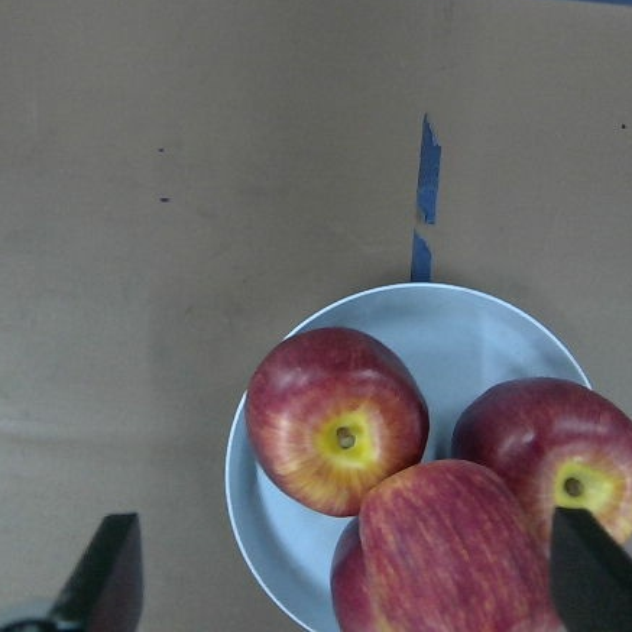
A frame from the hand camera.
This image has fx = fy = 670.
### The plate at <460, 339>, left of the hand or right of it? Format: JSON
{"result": "right"}

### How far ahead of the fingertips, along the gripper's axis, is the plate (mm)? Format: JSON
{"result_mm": 169}

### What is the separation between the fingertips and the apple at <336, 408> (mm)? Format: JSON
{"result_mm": 101}

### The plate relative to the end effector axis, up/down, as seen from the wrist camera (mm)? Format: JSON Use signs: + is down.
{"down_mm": -13}

